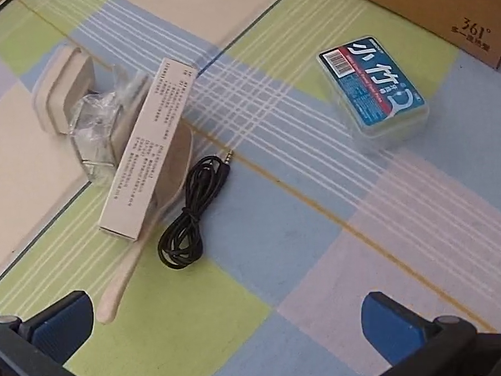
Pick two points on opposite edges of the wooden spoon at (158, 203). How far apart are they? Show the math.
Actual span ≈ 14.6 cm
Opposite edges: (104, 323), (191, 132)
Span in the image = √((191 - 104)² + (323 - 132)²) = 210 px
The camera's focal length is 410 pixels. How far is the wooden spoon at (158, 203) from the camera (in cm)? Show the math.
Distance = focal length × actual span / span in the image = 410 × 14.6 / 210 = 28.5 cm
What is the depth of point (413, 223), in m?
0.250
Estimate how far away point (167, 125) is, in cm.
26.8
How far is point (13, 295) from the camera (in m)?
0.279
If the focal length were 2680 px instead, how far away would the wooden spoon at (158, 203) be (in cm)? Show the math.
Distance = focal length × actual span / span in the image = 2680 × 14.6 / 210 = 186.3 cm
